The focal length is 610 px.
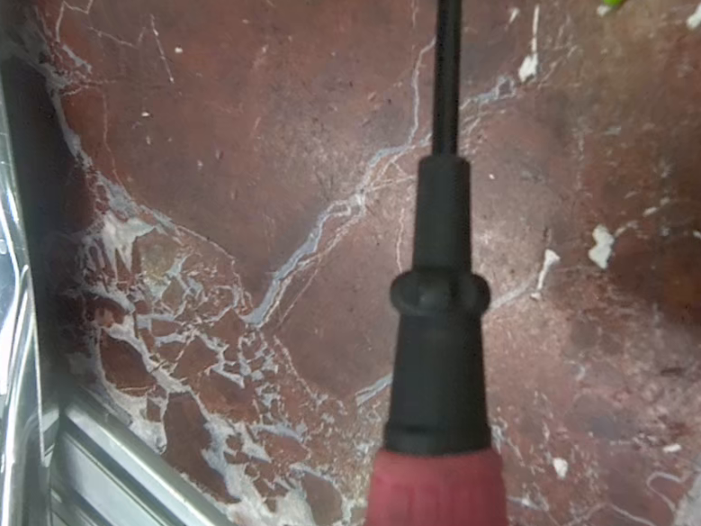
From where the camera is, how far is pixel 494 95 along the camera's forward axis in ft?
0.438

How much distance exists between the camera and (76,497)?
0.270 meters

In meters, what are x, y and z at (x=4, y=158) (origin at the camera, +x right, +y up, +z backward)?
(-0.104, 0.031, -0.199)

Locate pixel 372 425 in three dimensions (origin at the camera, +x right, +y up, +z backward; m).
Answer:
(0.008, -0.043, -0.180)

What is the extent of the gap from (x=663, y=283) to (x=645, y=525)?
0.193ft

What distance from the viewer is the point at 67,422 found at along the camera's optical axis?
0.258 m

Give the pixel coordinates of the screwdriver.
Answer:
(449, 276)

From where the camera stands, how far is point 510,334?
14.9cm

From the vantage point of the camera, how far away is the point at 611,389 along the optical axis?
14.0 cm

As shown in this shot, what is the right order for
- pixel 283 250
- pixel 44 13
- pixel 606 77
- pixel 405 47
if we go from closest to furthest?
pixel 606 77
pixel 405 47
pixel 283 250
pixel 44 13

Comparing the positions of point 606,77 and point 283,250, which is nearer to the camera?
point 606,77

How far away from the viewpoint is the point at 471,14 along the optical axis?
0.430ft

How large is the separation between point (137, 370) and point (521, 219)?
150 mm

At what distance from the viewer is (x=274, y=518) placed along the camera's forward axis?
0.213m

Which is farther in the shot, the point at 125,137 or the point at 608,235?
the point at 125,137

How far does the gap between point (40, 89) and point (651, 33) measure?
0.616ft

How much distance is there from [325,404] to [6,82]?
5.83 inches

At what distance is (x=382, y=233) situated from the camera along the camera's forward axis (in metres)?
0.160
